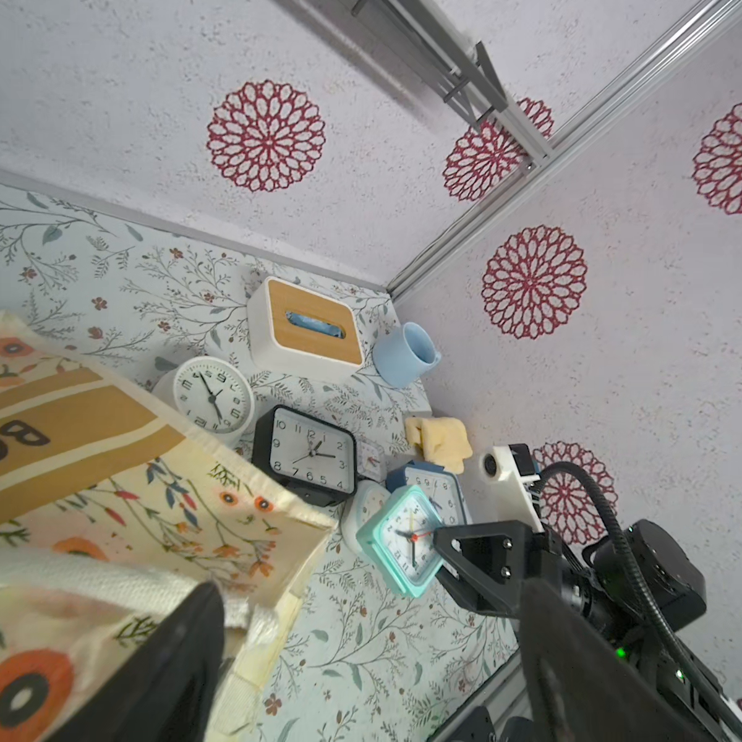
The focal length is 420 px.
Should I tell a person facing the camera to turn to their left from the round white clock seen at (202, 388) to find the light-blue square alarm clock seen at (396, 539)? Yes
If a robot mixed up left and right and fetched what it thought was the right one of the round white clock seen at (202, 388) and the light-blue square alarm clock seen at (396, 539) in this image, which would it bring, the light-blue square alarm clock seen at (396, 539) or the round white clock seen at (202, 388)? The round white clock
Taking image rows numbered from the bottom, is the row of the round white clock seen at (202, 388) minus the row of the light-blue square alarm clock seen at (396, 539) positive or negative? Positive
